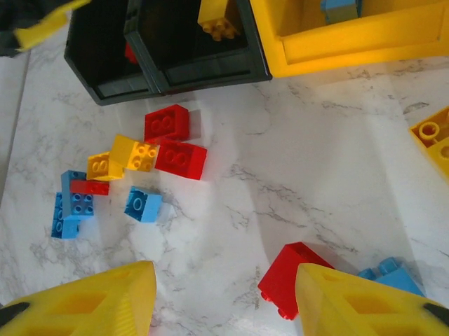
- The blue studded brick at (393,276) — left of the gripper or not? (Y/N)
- N
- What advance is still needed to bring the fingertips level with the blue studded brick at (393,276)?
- Along where the gripper points, the separation between its tips and the blue studded brick at (393,276) is 0.045 m.
